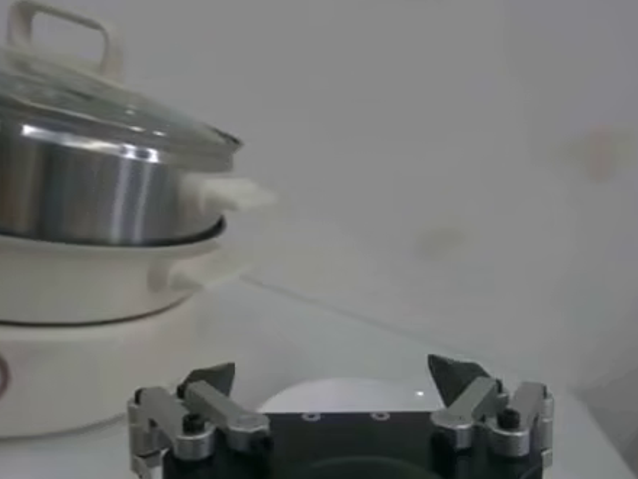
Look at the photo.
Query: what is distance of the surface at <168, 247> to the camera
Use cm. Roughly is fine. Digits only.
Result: 33
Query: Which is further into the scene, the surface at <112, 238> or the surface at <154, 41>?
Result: surface at <154, 41>
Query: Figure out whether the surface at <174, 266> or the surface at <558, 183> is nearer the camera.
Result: surface at <174, 266>
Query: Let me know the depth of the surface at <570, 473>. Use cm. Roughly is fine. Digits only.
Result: 47
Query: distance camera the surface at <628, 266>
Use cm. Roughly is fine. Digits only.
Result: 65
